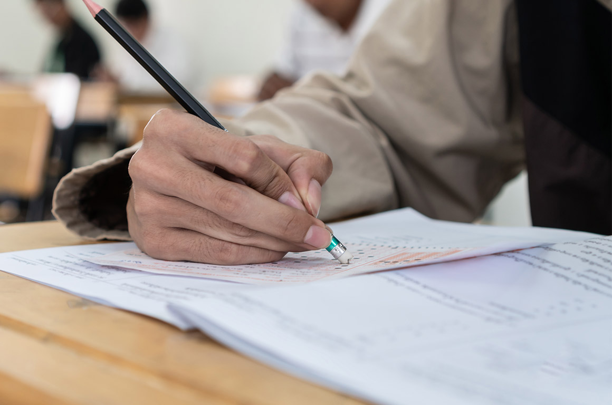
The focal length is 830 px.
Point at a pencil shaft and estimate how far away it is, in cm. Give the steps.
Pixel: (155, 68)
Opposite edges: (98, 12), (224, 129)
Apparent size = √((224 − 98)² + (129 − 12)²) = 172 px
Real size ≈ 7.9 cm
Distance from the camera = focal length × real size / apparent size = 830 × 7.9 / 172 = 38.1 cm
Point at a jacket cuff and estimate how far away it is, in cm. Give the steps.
Pixel: (96, 198)
Opposite edges: (76, 232), (137, 144)
Apparent size = √((137 − 76)² + (232 − 144)²) = 107 px
Real size ≈ 5.8 cm
Distance from the camera = focal length × real size / apparent size = 830 × 5.8 / 107 = 45.0 cm
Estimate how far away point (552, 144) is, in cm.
52.9
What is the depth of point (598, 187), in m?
0.527
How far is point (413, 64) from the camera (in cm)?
55.7
